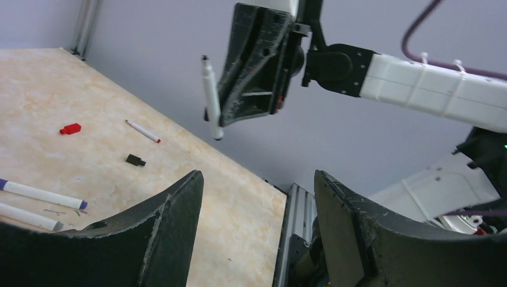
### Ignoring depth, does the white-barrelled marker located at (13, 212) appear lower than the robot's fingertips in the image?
Yes.

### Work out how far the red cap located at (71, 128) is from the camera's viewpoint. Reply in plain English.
The red cap located at (71, 128) sits about 451 mm away.

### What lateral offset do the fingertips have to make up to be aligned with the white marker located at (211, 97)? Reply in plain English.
35 mm to the left, more or less.

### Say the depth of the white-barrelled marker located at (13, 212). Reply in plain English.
304 mm from the camera.

